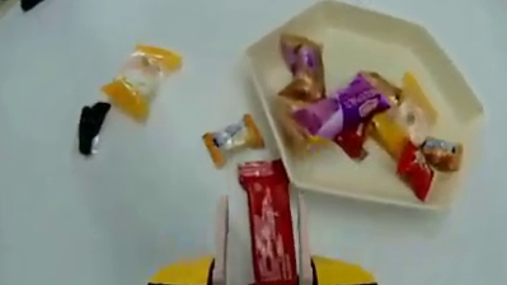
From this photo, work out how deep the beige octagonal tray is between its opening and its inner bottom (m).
Approximately 0.026 meters.
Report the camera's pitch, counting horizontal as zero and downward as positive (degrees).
Approximately 63°.
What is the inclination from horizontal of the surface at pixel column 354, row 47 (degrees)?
Approximately 3°.
